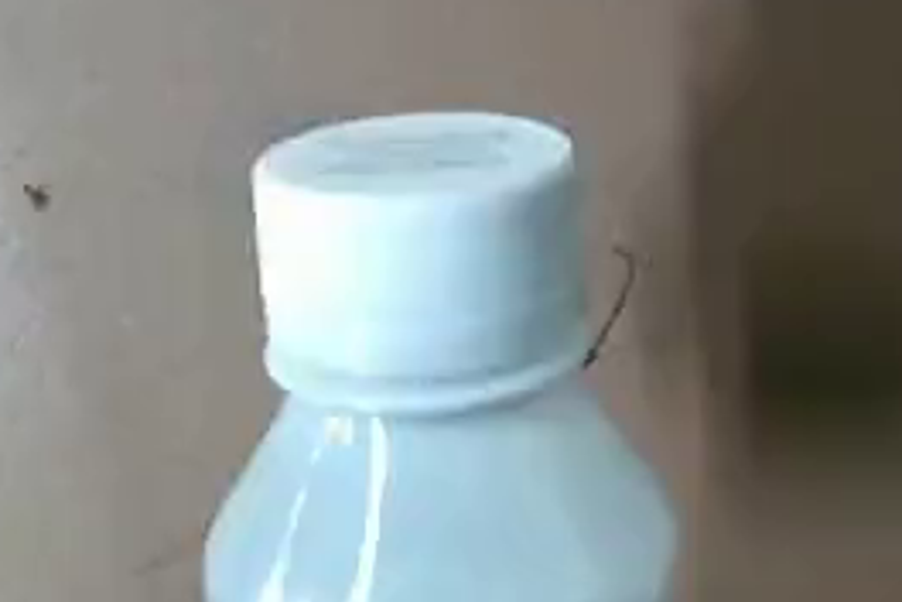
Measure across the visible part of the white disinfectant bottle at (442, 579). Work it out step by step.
Physical size ≈ 4.1 cm
Edge pixels: (206, 579), (667, 579)
Size in pixels = 667 - 206 = 461 px
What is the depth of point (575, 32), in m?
0.17
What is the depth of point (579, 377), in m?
0.12
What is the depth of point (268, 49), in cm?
17.9
